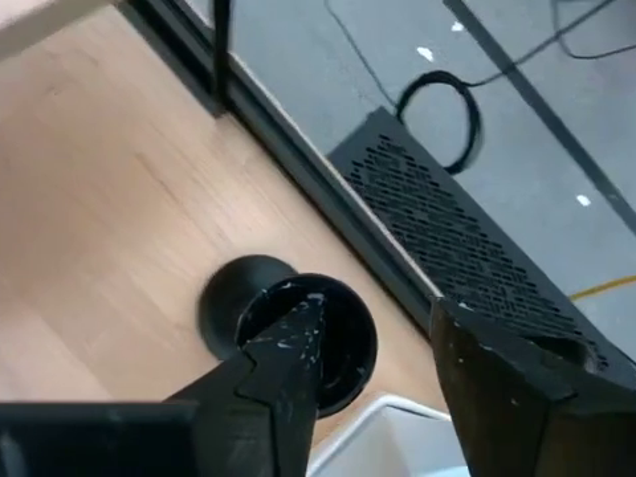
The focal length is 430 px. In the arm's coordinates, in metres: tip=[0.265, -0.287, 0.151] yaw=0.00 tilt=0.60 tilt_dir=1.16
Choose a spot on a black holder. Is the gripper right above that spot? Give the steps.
Black holder: pixel (349, 342)
Spot straight below the gripper: (374, 315)
Gap right in the image: about -0.007 m
Gap up in the image: about -0.006 m
Image right, in the arm's axes = (cos(yaw), sin(yaw)) = (cos(0.00), sin(0.00)) = (1.000, 0.000)
Image up, in the arm's axes = (-sin(yaw), cos(yaw)) = (0.000, 1.000)
Move = gap right * image right + gap up * image up = -0.007 * (1.000, 0.000) + (-0.006) * (0.000, 1.000) = (-0.007, -0.006) m
Target = tip + move = (0.265, -0.287) + (-0.007, -0.006) = (0.258, -0.293) m
Distance to move = sqrt((-0.007)^2 + (-0.006)^2) = 0.009 m
Lined up (within 0.02 m)? 0.009 < 0.02, so yes
